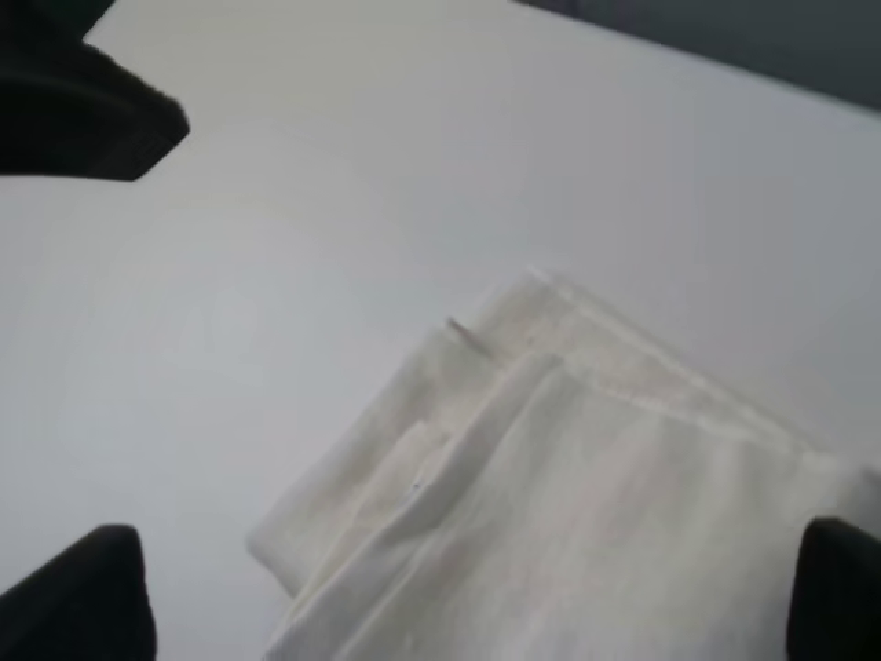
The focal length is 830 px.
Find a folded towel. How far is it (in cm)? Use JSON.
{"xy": [592, 511], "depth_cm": 32.3}
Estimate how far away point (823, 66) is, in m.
0.464
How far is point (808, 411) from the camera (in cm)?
33.9
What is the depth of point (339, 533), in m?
0.356
